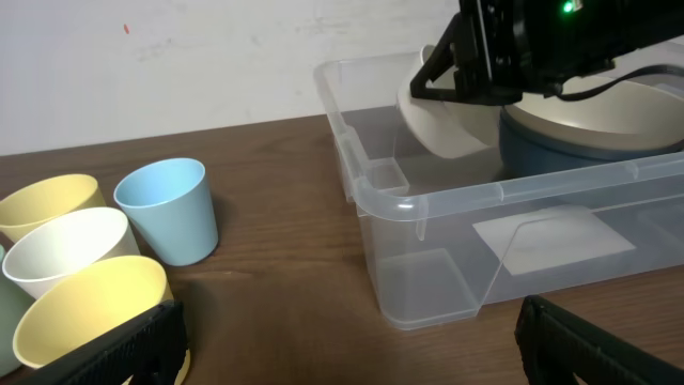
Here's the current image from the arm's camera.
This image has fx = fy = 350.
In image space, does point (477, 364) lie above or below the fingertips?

below

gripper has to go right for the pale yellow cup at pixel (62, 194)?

nope

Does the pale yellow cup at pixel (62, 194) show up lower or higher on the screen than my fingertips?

higher

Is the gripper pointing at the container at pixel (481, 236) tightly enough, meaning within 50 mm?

nope

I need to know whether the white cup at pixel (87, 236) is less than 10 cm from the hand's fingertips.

nope

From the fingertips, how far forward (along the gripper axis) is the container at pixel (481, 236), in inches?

4 in

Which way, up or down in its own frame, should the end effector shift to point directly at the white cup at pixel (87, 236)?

down

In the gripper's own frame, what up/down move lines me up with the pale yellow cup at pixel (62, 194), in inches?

down: 3 in

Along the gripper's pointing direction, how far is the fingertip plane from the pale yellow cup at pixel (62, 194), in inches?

9 in

